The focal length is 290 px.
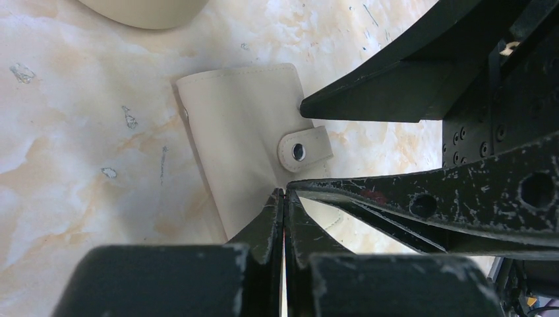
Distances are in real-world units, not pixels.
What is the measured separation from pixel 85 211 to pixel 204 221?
0.05m

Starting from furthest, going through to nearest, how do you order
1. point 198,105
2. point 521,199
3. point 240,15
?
point 240,15, point 198,105, point 521,199

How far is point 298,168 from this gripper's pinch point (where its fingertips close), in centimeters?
2.2

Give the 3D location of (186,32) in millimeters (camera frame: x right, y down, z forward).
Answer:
(-51, -66, 148)

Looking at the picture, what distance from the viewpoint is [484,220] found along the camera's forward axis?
0.07 meters

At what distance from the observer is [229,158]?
14.2 centimetres

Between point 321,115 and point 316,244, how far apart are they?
0.10 metres

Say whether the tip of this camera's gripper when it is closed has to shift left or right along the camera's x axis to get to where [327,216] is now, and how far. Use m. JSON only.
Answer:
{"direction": "right", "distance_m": 0.029}

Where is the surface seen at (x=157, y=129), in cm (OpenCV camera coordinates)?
(-6.0, -1.4, 13.3)

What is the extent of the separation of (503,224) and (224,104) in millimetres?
119

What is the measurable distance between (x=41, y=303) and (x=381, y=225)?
5.64 inches

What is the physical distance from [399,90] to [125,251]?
0.13 meters

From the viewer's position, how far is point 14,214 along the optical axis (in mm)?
100

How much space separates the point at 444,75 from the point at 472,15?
0.101 ft

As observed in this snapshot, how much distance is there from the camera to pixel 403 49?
116 millimetres

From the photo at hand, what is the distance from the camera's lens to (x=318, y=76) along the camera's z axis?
0.672ft

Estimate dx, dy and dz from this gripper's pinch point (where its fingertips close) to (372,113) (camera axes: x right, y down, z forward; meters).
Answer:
(0.048, -0.044, 0.007)

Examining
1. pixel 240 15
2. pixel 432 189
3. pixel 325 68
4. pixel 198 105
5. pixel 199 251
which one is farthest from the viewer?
pixel 325 68

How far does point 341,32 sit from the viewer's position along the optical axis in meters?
0.23

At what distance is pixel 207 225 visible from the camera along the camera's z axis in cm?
14.2

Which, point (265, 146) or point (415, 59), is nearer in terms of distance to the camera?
point (415, 59)

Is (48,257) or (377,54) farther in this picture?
(377,54)

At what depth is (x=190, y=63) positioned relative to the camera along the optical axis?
14.7 cm

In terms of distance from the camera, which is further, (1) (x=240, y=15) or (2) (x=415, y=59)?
(1) (x=240, y=15)

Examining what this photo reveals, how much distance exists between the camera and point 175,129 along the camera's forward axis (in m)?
0.14

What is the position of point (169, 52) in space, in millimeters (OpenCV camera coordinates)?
(-57, -53, 141)

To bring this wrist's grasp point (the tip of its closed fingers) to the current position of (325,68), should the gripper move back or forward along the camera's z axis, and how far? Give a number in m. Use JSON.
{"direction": "forward", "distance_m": 0.061}
